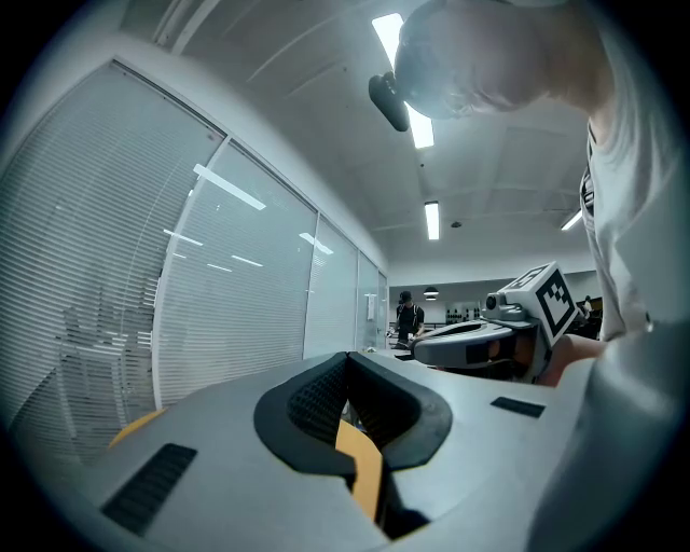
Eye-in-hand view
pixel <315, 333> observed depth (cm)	161
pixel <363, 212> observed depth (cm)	319
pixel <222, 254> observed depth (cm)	88
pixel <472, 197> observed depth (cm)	281
